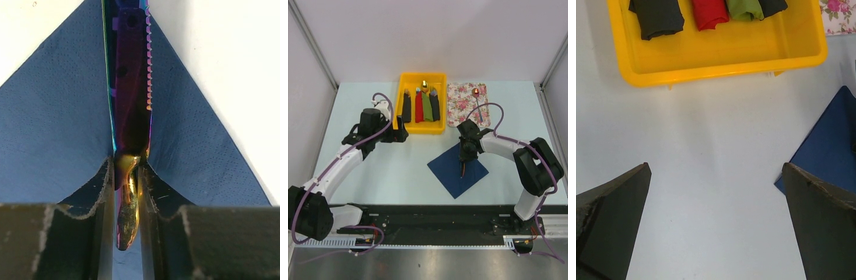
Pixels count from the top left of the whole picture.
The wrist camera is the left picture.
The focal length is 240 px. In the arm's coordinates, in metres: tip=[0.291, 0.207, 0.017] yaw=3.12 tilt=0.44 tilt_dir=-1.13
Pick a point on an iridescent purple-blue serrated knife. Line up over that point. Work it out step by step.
Iridescent purple-blue serrated knife: pixel (130, 80)
Spot straight below the gripper: (127, 162)
Gap right in the picture ≈ 0.005 m
Gap up in the picture ≈ 0.057 m
Picture right, in the arm's axes = (cos(yaw), sin(yaw)) = (cos(3.12), sin(3.12)) = (-1.000, 0.022)
Picture up, in the arm's axes = (-sin(yaw), cos(yaw)) = (-0.022, -1.000)
Move = gap right · picture right + gap up · picture up = 0.005 · (-1.000, 0.022) + 0.057 · (-0.022, -1.000) = (-0.006, -0.057) m
Target = tip + move = (0.291, 0.207) + (-0.006, -0.057) = (0.285, 0.150) m
Distance to move = √((-0.006)² + (-0.057)²) = 0.057 m
Lined up before the move (within 0.02 m)? 0.057 ≥ 0.02, so no
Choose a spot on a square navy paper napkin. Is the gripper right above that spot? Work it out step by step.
Square navy paper napkin: pixel (36, 140)
Spot straight below the gripper: (127, 162)
Gap right in the picture ≈ -0.062 m
Gap up in the picture ≈ 0.009 m
Picture right, in the arm's axes = (cos(yaw), sin(yaw)) = (cos(3.12), sin(3.12)) = (-1.000, 0.022)
Picture up, in the arm's axes = (-sin(yaw), cos(yaw)) = (-0.022, -1.000)
Move = gap right · picture right + gap up · picture up = -0.062 · (-1.000, 0.022) + 0.009 · (-0.022, -1.000) = (0.062, -0.010) m
Target = tip + move = (0.291, 0.207) + (0.062, -0.010) = (0.353, 0.197) m
Distance to move = √(0.062² + (-0.010)²) = 0.063 m
Lined up (within 0.02 m)? 0.063 ≥ 0.02, so no
